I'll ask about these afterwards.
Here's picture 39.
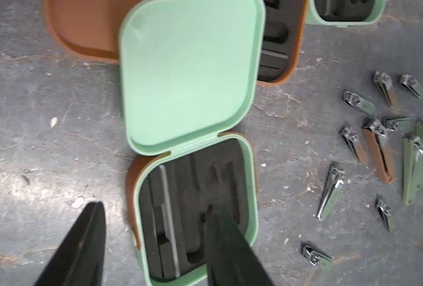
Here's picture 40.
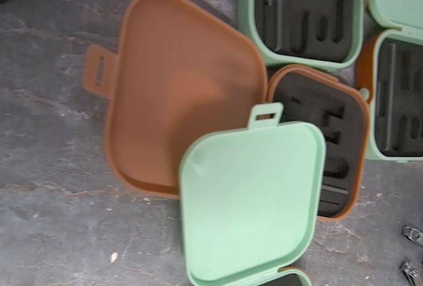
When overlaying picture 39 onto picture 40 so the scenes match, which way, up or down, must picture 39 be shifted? down
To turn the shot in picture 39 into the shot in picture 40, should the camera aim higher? yes
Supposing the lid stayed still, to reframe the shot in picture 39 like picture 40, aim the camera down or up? up
